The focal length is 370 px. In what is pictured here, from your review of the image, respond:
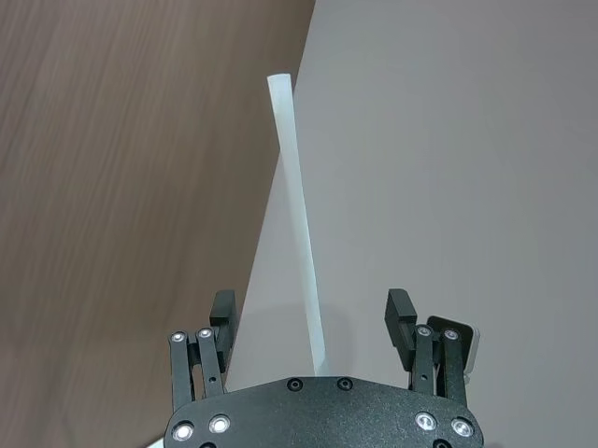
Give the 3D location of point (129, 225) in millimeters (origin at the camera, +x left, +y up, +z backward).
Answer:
(203, 4, -437)

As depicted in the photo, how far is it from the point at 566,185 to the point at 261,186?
0.559m

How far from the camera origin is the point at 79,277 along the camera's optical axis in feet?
1.254

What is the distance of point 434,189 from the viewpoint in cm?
71.4

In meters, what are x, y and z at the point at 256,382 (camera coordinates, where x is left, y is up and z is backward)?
(0.094, -0.334, -0.798)

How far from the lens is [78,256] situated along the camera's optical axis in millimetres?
375

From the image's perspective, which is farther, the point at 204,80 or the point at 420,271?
the point at 420,271

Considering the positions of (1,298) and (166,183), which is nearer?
(1,298)

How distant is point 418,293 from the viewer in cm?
70.9

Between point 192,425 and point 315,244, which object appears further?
point 315,244

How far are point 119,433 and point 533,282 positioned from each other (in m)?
0.685

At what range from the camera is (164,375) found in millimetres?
578

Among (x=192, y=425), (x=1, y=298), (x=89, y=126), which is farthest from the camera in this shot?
(x=89, y=126)

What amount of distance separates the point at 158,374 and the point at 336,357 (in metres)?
0.353

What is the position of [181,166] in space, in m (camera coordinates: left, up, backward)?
(0.164, 0.086, -0.514)

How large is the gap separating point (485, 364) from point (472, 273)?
16.4 cm

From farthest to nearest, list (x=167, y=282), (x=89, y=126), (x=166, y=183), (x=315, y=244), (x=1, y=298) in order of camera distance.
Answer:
(x=315, y=244) → (x=167, y=282) → (x=166, y=183) → (x=89, y=126) → (x=1, y=298)

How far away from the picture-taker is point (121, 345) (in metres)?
0.466

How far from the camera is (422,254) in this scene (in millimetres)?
710

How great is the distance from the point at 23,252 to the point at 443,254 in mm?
638

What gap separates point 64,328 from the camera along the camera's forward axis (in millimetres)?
375

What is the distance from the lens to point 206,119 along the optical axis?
550 millimetres

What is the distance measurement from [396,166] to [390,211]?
92 mm
